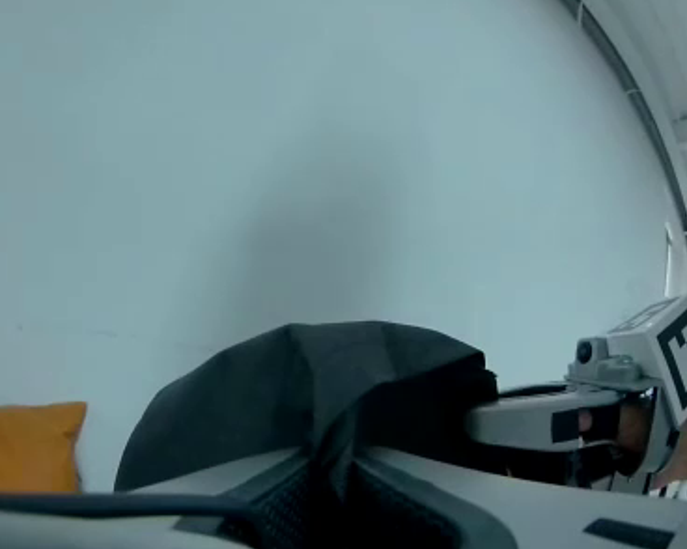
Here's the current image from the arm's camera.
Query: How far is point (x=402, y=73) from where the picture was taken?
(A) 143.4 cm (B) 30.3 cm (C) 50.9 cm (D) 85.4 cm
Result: C
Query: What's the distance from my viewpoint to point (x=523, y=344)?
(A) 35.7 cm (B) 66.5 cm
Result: B
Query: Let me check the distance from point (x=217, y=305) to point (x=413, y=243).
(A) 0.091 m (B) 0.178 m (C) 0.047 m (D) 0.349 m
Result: D
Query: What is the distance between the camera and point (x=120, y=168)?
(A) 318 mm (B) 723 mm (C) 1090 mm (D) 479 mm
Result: A
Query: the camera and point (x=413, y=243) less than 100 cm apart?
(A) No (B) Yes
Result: B
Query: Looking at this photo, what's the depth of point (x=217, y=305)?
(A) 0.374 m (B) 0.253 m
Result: A
